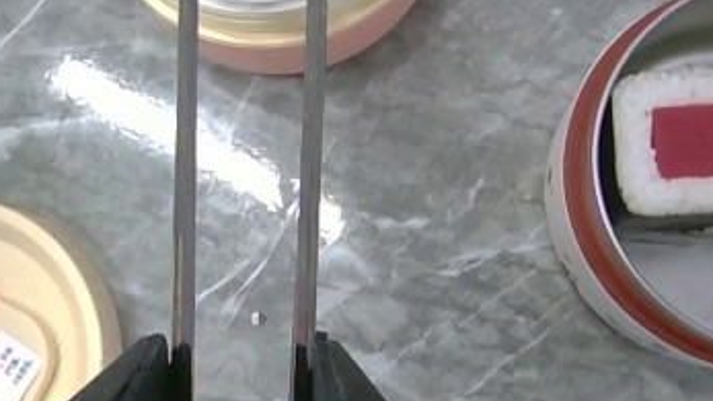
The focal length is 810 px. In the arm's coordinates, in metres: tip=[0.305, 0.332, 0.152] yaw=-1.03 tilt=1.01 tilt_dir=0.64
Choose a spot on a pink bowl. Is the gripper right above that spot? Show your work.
Pink bowl: at (374, 15)
Where the gripper would land: (315, 359)
Offset right in the picture: about 0.024 m
Offset up in the picture: about 0.107 m
Picture right, in the arm's axes = (cos(yaw), sin(yaw)) = (cos(-1.03), sin(-1.03)) = (0.515, -0.857)
Picture up, in the arm's axes = (-sin(yaw), cos(yaw)) = (0.857, 0.515)
Move = offset right * picture right + offset up * picture up = 0.024 * (0.515, -0.857) + 0.107 * (0.857, 0.515) = (0.104, 0.035) m
Target = tip + move = (0.305, 0.332) + (0.104, 0.035) = (0.409, 0.367) m
Distance to move = sqrt(0.104^2 + 0.035^2) = 0.110 m
Lined up (within 0.02 m)? 0.110 >= 0.02, so no
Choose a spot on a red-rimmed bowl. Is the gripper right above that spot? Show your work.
Red-rimmed bowl: at (580, 262)
Where the gripper would land: (315, 359)
Offset right in the picture: about 0.084 m
Offset up in the picture: about 0.029 m
Picture right, in the arm's axes = (cos(yaw), sin(yaw)) = (cos(-1.03), sin(-1.03)) = (0.515, -0.857)
Picture up, in the arm's axes = (-sin(yaw), cos(yaw)) = (0.857, 0.515)
Move = offset right * picture right + offset up * picture up = 0.084 * (0.515, -0.857) + 0.029 * (0.857, 0.515) = (0.068, -0.057) m
Target = tip + move = (0.305, 0.332) + (0.068, -0.057) = (0.373, 0.275) m
Distance to move = sqrt(0.068^2 + (-0.057)^2) = 0.089 m
Lined up (within 0.02 m)? 0.089 >= 0.02, so no
